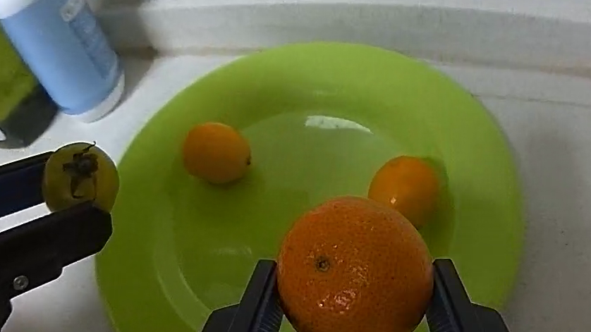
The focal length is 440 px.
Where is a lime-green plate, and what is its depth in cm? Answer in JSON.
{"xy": [321, 115], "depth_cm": 25.7}
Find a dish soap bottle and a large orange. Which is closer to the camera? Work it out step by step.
Dish soap bottle: at (39, 7), depth ~ 20.4 cm
Large orange: at (353, 265), depth ~ 9.9 cm
Comparison: 9.9 < 20.4
Closer: large orange
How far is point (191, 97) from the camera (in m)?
0.26
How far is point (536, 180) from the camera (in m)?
0.22
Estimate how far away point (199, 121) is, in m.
0.25
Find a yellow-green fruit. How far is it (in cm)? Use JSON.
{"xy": [79, 173], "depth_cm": 12.3}
